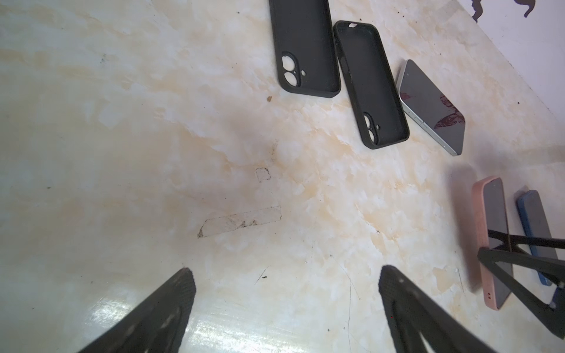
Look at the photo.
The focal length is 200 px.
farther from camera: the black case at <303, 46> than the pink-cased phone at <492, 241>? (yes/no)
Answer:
No
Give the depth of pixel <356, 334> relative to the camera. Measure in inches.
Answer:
Around 7.4 in
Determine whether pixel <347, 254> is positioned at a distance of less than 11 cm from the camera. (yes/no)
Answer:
No
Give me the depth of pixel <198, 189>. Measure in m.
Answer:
Around 0.154 m
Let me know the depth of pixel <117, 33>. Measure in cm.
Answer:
Around 14.9 cm
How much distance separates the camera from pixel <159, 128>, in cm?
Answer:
Around 15.0 cm
